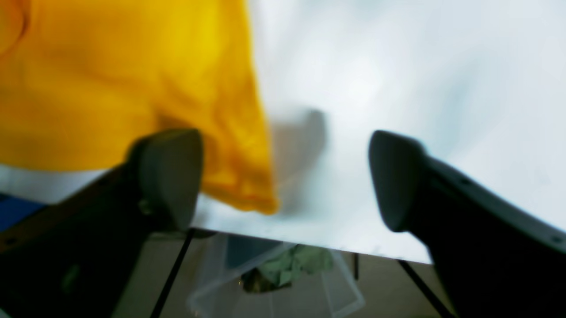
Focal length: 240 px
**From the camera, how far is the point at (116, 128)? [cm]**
14.6 cm

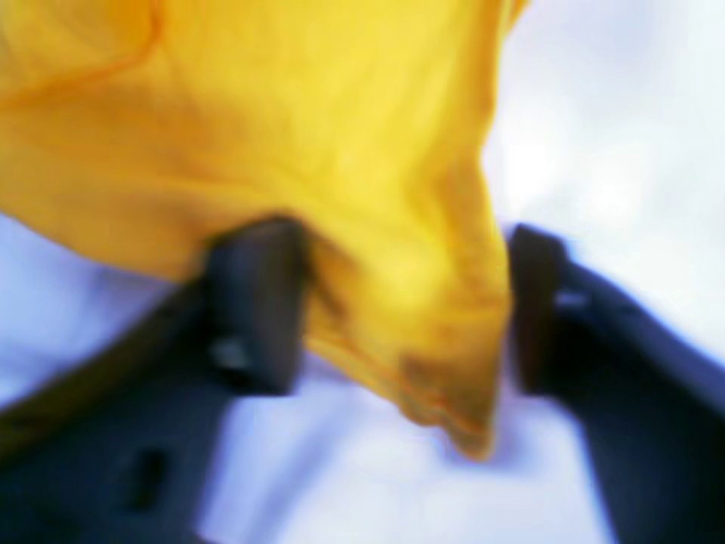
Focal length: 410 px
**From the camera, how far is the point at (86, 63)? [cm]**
12.4 cm

